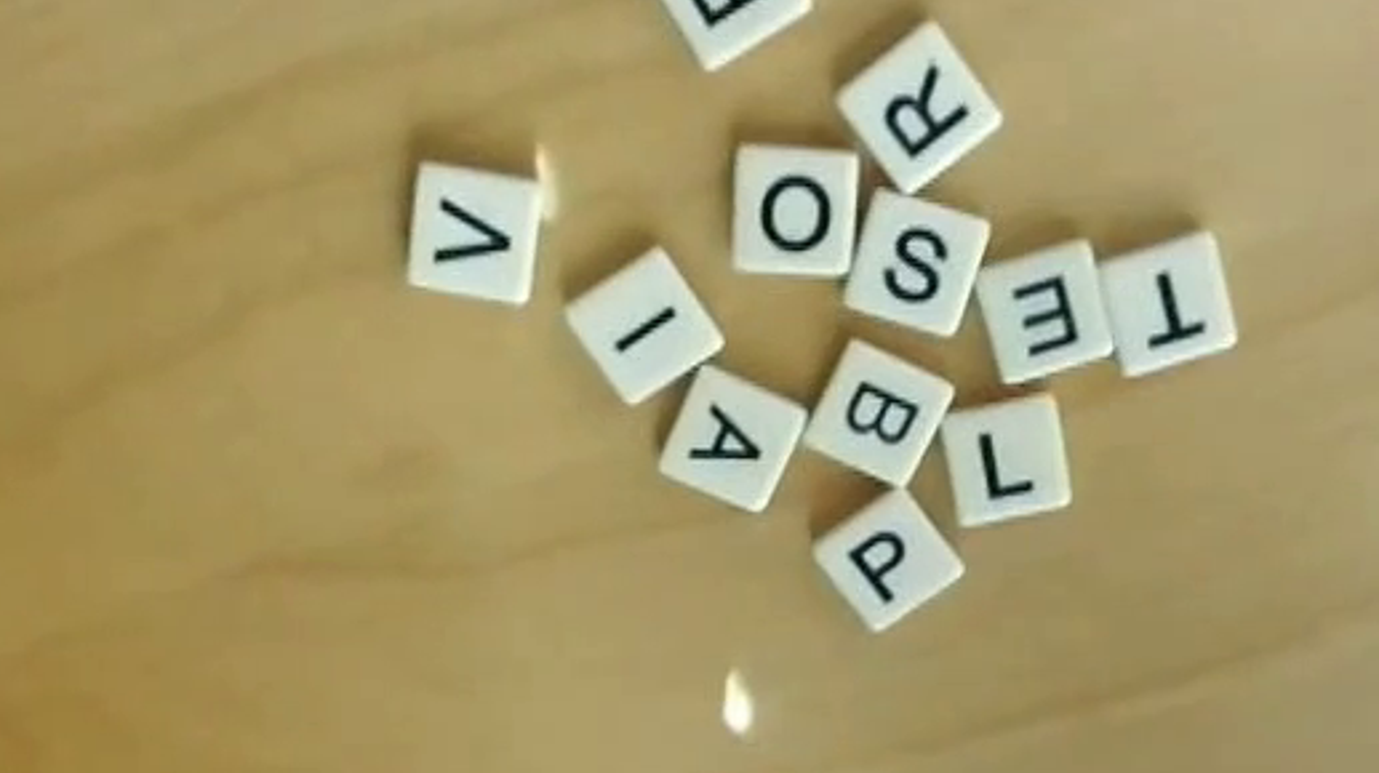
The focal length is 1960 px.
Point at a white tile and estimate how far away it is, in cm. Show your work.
Location: (924, 113)
Edge pixels: (868, 148), (969, 69)
Span in the image = √((969 - 868)² + (148 - 69)²) = 128 px
Actual span ≈ 1.9 cm
Depth = focal length × actual span / span in the image = 1960 × 1.9 / 128 = 29.1 cm
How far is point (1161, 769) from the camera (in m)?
0.343
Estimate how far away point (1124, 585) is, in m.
0.329
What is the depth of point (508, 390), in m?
0.311
